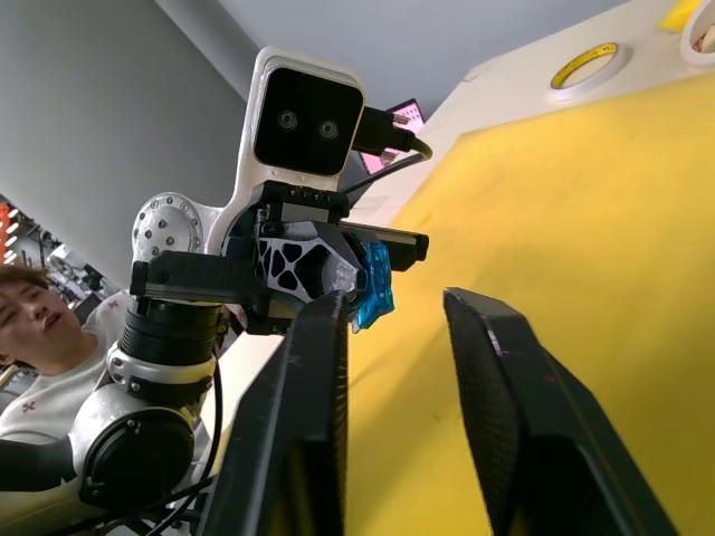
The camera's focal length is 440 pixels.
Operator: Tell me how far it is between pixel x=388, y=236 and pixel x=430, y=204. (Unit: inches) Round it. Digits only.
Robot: 13
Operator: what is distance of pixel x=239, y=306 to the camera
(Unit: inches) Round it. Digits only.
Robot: 7
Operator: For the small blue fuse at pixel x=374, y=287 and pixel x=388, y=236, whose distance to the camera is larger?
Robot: pixel x=388, y=236
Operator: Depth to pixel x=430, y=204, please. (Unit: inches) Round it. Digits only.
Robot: 20
